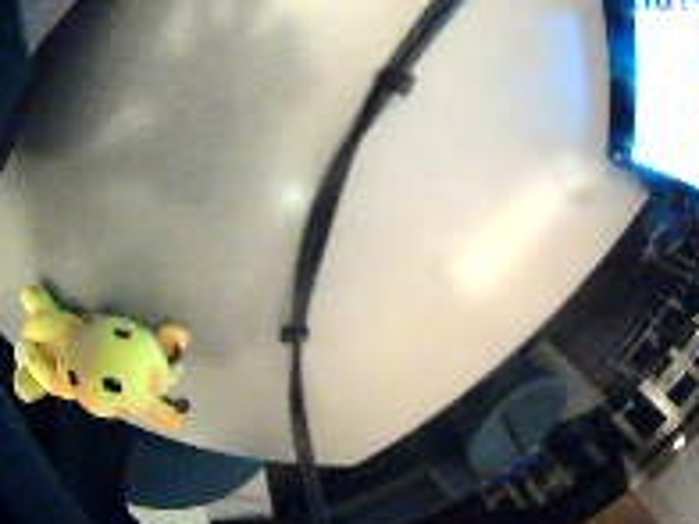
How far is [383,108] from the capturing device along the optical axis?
0.324ft

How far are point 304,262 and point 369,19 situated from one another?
0.099 m

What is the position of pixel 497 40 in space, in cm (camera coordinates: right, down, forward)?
(6.3, -9.3, 8.9)

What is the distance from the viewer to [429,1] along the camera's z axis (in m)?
0.076

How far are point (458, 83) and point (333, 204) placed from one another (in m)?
0.073

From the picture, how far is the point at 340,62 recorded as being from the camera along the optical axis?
0.280 ft

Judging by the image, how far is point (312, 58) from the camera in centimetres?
8.3

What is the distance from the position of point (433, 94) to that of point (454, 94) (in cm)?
1.0

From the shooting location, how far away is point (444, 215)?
0.131m

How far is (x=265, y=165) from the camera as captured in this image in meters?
0.101

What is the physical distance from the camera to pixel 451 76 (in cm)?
9.6

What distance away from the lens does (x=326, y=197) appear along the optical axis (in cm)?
11.3

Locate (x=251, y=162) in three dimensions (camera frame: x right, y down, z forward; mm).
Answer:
(-37, -35, 100)

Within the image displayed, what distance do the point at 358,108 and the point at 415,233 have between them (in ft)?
0.206

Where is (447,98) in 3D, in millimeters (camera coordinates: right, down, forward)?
(39, -66, 101)

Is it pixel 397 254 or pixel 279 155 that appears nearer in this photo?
pixel 279 155

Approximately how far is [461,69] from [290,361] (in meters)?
0.167

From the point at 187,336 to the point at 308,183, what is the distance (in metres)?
0.099

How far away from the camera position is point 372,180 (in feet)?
0.376

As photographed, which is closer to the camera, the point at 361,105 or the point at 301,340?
the point at 361,105
